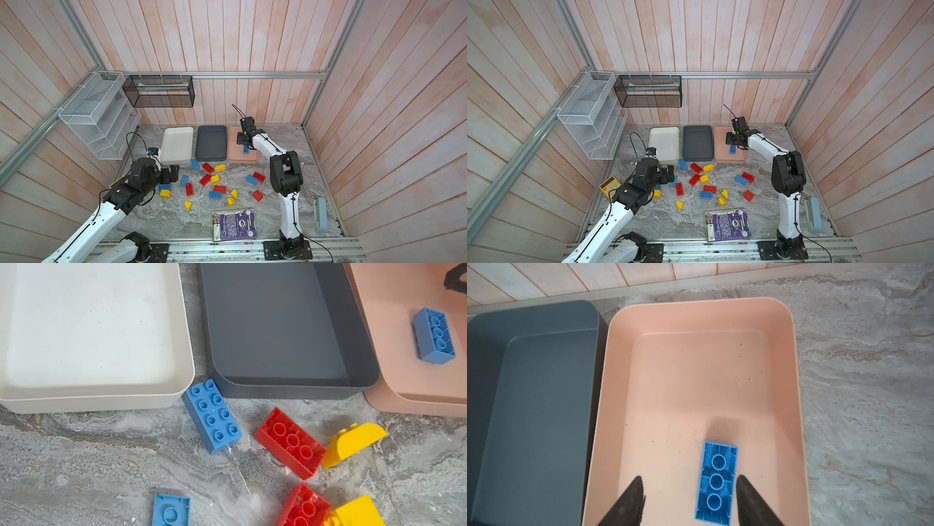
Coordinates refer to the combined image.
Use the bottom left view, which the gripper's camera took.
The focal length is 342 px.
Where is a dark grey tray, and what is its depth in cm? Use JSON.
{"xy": [283, 295], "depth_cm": 43.8}
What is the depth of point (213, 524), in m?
0.31
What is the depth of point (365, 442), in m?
0.34
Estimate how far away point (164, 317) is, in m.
0.39
